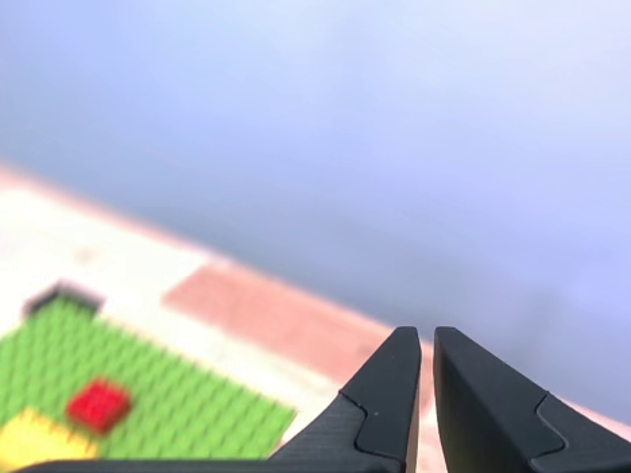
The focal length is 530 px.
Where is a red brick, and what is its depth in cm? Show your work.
Pixel: (99, 404)
Opposite edges: (82, 389), (116, 424)
Apparent span = √((116 − 82)² + (424 − 389)²) = 49 px
True span ≈ 3.8 cm
Depth = focal length × true span / apparent span = 530 × 3.8 / 49 = 41.1 cm
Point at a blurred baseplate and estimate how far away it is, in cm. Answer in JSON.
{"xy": [174, 396], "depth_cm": 43.6}
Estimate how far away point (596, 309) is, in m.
1.04
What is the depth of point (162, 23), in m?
1.08
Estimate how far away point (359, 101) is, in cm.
101.4
